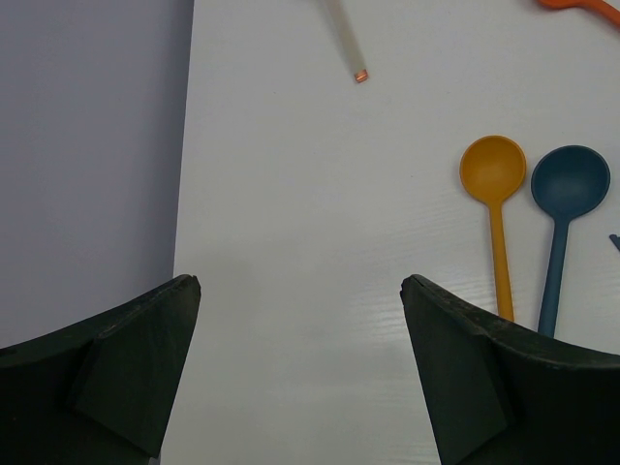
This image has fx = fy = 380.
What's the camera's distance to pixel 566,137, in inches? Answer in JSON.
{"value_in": 10}

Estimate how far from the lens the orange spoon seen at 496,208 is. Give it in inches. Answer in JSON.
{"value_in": 10}

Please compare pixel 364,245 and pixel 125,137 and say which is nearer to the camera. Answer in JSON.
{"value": "pixel 364,245"}

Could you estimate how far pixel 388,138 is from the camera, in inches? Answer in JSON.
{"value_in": 12}

